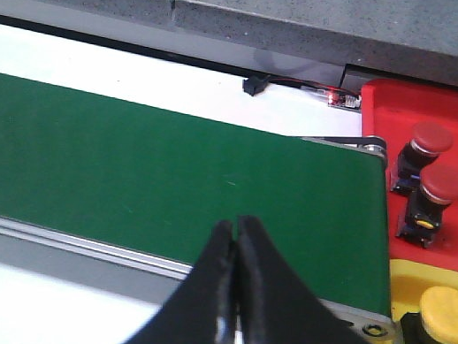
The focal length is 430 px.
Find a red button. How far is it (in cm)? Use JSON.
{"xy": [432, 137], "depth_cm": 40.6}
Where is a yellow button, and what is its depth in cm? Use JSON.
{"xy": [450, 316], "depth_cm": 28.0}
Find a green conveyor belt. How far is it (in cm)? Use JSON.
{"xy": [140, 177], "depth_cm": 35.3}
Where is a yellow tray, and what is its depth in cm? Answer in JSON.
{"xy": [410, 277], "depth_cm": 35.4}
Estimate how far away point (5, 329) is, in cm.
32.5
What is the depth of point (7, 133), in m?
0.373
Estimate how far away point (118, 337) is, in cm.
32.9
